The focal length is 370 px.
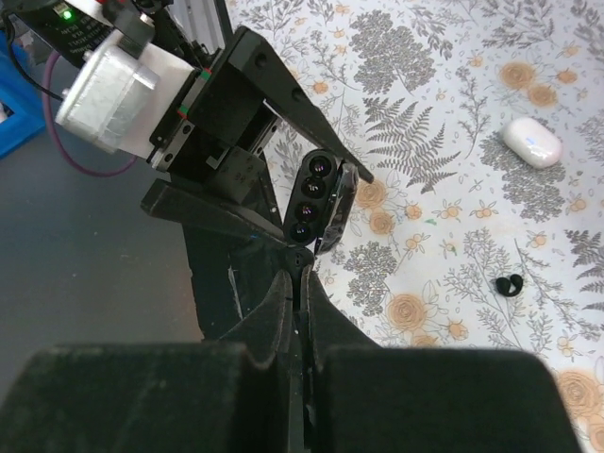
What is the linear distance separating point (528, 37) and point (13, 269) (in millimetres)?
784

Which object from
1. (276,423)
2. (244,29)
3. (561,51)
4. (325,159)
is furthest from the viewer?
(561,51)

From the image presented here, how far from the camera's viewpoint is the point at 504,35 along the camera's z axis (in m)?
0.479

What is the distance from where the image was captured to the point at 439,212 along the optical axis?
0.430 meters

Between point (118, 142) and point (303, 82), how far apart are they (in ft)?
1.333

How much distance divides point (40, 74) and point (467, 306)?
2.575 ft

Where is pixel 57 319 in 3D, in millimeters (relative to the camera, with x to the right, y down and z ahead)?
(-336, 122, 503)

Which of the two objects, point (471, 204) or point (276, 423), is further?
point (471, 204)

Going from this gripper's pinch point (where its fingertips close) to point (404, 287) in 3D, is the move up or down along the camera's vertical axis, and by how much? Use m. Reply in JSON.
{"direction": "down", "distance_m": 0.044}

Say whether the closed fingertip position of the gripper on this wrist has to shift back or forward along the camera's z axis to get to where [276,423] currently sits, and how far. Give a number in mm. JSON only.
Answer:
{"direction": "back", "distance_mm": 88}

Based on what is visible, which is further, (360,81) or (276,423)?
(360,81)

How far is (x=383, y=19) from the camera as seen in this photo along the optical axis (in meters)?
0.528

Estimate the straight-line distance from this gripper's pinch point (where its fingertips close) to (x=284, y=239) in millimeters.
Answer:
110

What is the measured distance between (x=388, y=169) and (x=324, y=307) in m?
0.384

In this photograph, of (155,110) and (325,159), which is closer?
(155,110)

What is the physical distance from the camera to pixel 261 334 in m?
0.082

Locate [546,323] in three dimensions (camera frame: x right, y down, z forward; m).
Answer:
(0.249, 0.094, 0.374)

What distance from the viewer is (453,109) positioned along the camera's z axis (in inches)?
18.27

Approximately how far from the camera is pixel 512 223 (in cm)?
40.9

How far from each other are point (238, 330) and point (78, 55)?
0.699 feet

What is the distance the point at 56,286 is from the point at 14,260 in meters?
0.095

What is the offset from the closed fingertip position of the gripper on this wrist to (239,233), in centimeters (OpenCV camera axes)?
(-4.0, -1.7, 9.6)

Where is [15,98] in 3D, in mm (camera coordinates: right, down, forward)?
(-437, -201, 559)

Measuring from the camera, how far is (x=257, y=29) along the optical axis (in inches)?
22.57

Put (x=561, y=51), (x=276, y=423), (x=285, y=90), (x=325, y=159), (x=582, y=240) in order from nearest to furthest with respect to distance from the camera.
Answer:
(x=276, y=423) < (x=285, y=90) < (x=325, y=159) < (x=582, y=240) < (x=561, y=51)

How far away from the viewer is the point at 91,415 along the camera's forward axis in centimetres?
3.0

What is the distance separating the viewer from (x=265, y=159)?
1.643 ft
